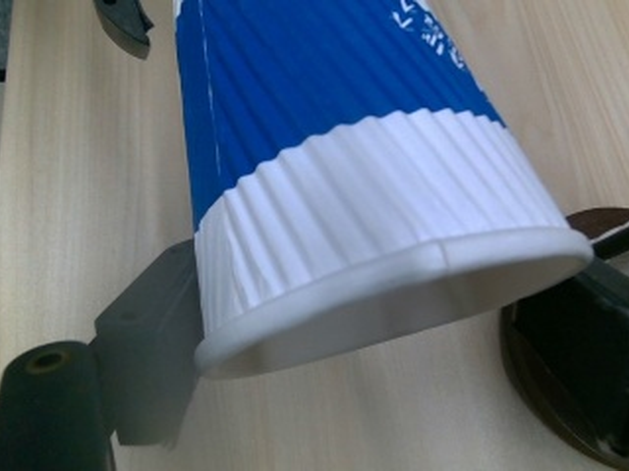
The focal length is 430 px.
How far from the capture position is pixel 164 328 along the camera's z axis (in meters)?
0.06

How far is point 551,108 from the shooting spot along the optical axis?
20.9 cm

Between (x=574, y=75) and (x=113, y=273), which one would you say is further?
(x=574, y=75)

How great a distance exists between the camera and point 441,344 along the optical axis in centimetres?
17.2

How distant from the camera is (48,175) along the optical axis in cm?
19.3

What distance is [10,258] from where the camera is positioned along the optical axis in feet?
0.59

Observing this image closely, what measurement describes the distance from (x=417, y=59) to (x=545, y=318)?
55 mm

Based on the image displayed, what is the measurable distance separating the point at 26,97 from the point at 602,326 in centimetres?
24.2

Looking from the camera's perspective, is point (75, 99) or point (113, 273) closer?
point (113, 273)

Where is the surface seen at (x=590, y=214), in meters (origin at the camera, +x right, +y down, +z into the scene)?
(0.121, -0.009, 0.181)

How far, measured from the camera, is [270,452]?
0.522 feet

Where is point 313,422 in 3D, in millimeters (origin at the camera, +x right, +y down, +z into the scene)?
(0, 72, 162)

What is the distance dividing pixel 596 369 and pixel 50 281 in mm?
190

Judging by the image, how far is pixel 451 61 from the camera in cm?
6.5

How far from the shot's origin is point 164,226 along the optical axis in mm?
186

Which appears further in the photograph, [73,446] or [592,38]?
[592,38]

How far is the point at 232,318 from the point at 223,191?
18 millimetres
